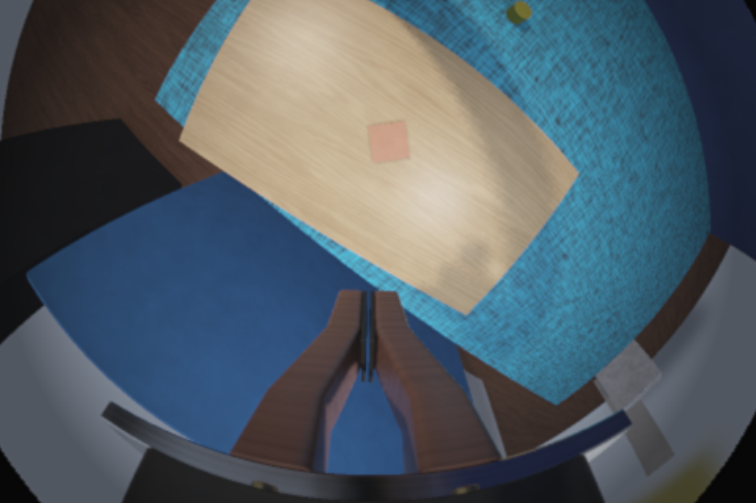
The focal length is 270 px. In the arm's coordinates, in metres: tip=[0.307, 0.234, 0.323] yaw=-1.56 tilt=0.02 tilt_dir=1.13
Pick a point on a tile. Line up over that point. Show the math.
Tile: pixel (389, 142)
Where the gripper would land: (373, 168)
Error right in the image ≈ 0.020 m
Error up in the image ≈ 0.038 m
Image right, in the arm's axes = (cos(yaw), sin(yaw)) = (cos(-1.56), sin(-1.56)) = (0.011, -1.000)
Image up, in the arm's axes = (-sin(yaw), cos(yaw)) = (1.000, 0.011)
Move = error right × image right + error up × image up = 0.020 × (0.011, -1.000) + 0.038 × (1.000, 0.011) = (0.038, -0.020) m
Target = tip + move = (0.307, 0.234) + (0.038, -0.020) = (0.345, 0.214) m
Length of the move = √(0.038² + (-0.020)²) = 0.043 m
Lined up before the move (within 0.02 m)? 0.043 ≥ 0.02, so no
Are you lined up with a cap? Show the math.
Cap: pixel (519, 13)
Where the gripper would land: (373, 168)
Error right in the image ≈ 0.203 m
Error up in the image ≈ 0.246 m
Image right, in the arm's axes = (cos(yaw), sin(yaw)) = (cos(-1.56), sin(-1.56)) = (0.011, -1.000)
Image up, in the arm's axes = (-sin(yaw), cos(yaw)) = (1.000, 0.011)
Move = error right × image right + error up × image up = 0.203 × (0.011, -1.000) + 0.246 × (1.000, 0.011) = (0.248, -0.200) m
Target = tip + move = (0.307, 0.234) + (0.248, -0.200) = (0.555, 0.034) m
Length of the move = √(0.248² + (-0.200)²) = 0.319 m
Lined up (within 0.02 m)? 0.319 ≥ 0.02, so no
